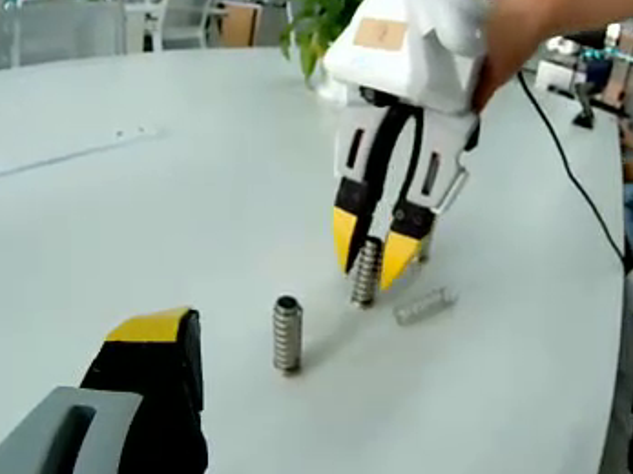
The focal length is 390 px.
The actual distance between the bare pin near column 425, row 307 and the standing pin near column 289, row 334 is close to 5 inches.
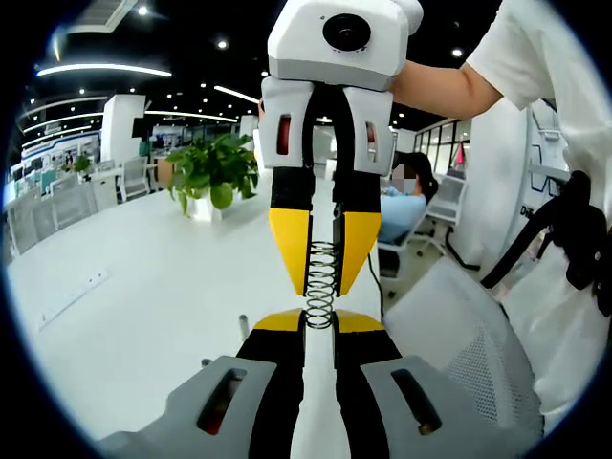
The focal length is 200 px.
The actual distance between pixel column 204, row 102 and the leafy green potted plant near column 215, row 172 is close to 250 inches.
